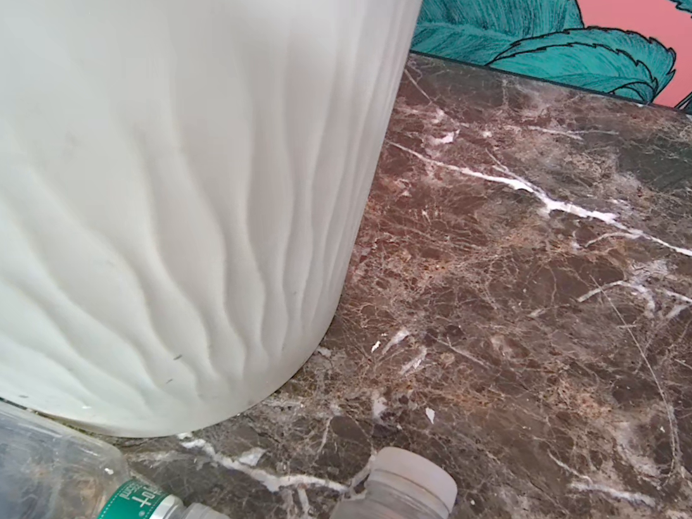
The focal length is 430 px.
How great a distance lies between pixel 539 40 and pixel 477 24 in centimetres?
6.2

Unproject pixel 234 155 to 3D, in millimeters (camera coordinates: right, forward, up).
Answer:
(-22, 87, 19)

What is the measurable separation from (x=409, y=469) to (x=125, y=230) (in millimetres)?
149

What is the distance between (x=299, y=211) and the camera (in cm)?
11.7

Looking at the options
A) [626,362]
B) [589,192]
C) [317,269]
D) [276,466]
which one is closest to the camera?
[317,269]

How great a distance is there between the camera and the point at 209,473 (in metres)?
0.211

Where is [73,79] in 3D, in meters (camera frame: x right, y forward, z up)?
(-0.037, 0.061, 0.023)

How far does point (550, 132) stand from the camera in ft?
1.260

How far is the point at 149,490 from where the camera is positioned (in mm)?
172

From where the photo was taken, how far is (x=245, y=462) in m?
0.216

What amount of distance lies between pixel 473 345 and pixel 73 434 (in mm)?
218

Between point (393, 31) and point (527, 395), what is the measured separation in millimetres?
215

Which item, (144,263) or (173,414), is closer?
(144,263)

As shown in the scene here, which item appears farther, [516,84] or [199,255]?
[516,84]

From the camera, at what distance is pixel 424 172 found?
0.345 meters

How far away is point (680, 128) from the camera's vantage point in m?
0.404

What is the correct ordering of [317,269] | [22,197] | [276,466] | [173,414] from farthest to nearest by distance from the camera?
[276,466], [173,414], [317,269], [22,197]

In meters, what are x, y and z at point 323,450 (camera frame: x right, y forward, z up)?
(-0.012, 0.223, -0.098)

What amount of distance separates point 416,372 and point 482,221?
5.07 inches

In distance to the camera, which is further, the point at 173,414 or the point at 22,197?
the point at 173,414

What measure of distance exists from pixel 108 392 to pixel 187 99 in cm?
11.6

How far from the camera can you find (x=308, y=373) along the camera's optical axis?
0.806 feet

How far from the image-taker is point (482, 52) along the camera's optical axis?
0.456 m
